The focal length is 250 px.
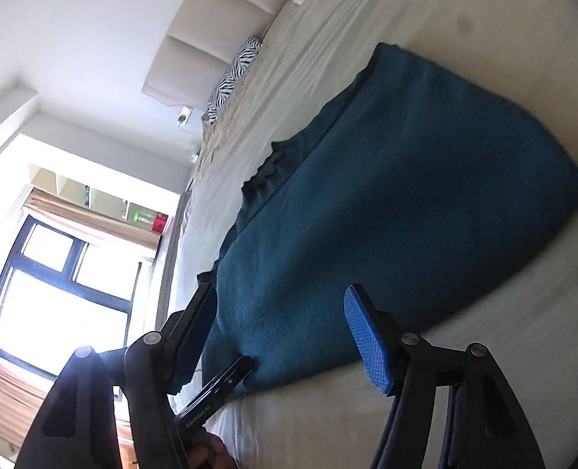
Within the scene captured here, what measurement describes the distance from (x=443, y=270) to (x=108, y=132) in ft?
9.146

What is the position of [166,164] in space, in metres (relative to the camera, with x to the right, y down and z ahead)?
(-1.212, -0.687, 2.247)

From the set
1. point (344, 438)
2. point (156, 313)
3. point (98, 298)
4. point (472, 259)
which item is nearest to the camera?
point (472, 259)

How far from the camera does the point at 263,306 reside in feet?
0.795

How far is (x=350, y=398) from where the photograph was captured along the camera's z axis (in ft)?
0.450

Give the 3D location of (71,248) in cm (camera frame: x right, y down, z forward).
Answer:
(-245.9, 18.8, 210.2)

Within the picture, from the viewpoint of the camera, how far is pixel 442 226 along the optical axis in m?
0.117

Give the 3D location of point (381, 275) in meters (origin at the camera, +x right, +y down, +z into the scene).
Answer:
(0.055, 0.025, 0.143)

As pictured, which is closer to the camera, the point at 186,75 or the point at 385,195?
the point at 385,195

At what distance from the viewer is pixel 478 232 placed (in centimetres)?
9.9

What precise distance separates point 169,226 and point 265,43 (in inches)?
71.75

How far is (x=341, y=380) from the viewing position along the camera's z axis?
149mm

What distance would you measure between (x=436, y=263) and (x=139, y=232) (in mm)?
2937

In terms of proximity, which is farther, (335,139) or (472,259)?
(335,139)

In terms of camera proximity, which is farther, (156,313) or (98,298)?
(98,298)

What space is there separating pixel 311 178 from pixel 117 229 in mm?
2867

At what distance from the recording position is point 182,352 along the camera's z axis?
2.74 inches

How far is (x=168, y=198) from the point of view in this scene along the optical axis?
2.201 meters

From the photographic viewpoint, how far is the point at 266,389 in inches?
8.22

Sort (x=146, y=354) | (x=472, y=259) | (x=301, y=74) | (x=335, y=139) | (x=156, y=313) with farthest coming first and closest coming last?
(x=156, y=313)
(x=301, y=74)
(x=335, y=139)
(x=472, y=259)
(x=146, y=354)

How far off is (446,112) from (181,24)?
6.063 ft

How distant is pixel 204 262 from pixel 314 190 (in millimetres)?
367

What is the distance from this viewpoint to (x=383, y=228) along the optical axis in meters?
0.150
